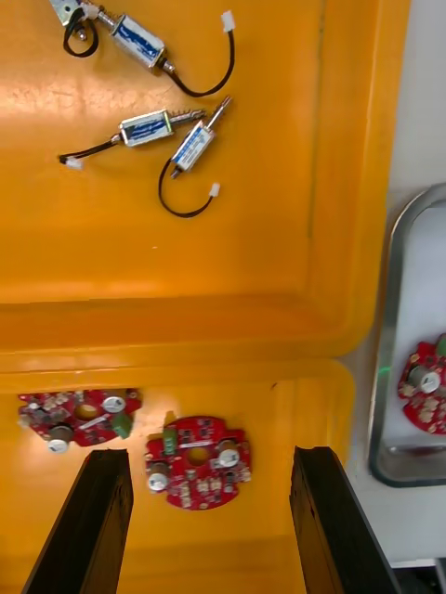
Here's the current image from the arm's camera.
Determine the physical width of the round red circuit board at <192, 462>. about 0.090 m
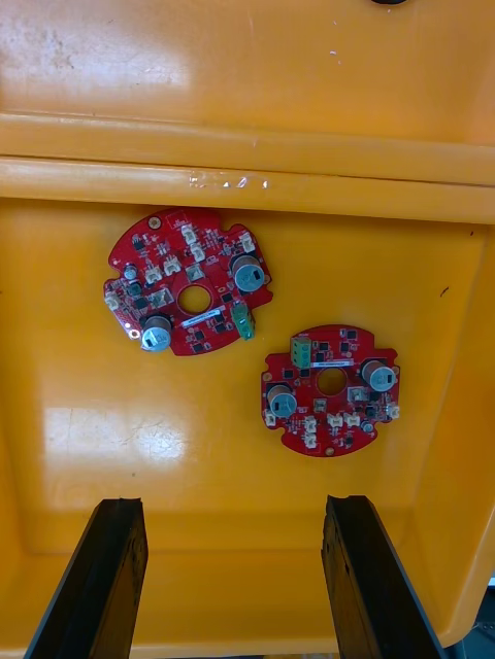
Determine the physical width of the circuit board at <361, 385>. about 0.089 m
